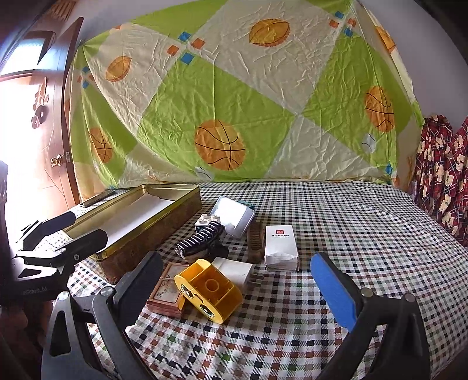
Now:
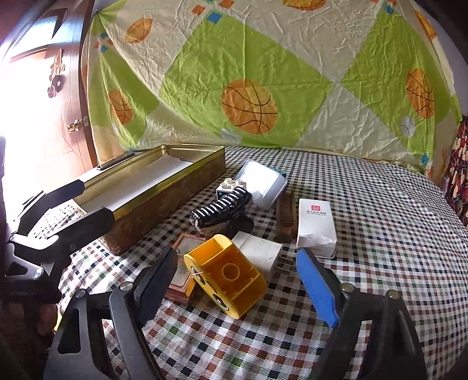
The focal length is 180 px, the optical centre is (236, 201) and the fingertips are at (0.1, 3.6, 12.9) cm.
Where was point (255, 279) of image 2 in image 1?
[231, 289]
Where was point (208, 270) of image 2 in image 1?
[195, 285]
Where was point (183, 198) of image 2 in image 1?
[166, 234]
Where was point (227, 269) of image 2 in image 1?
[209, 283]
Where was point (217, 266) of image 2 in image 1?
[201, 281]
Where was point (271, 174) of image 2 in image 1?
[240, 208]
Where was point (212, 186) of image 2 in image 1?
[191, 221]
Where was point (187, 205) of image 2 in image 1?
[171, 239]
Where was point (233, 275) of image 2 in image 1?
[214, 287]
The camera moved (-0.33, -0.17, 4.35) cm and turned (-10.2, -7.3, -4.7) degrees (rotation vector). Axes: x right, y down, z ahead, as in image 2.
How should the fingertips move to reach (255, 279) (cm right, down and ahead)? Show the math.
Match in image 1: (231, 289)
Lens distortion: too large to triangulate
Estimated depth ~ 11.6 cm
Right of the camera ~ 1.4 cm
Down from the camera ~ 5.4 cm
Offset = (right, down, depth) - fingertips = (1.4, 5.4, 11.6) - (0.1, 3.6, 12.9) = (1.3, 1.8, -1.3) cm
If I closed now, would that point be between the fingertips? maybe
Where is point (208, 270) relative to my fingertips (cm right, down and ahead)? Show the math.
Match in image 1: (195, 285)
Lens distortion: too large to triangulate
Estimated depth ~ 11.0 cm
Right of the camera ~ -1.8 cm
Down from the camera ~ 4.5 cm
Offset = (right, down, depth) - fingertips = (-1.8, 4.5, 11.0) - (0.1, 3.6, 12.9) = (-1.9, 0.9, -1.9) cm
If I closed now, would that point be between the fingertips? yes
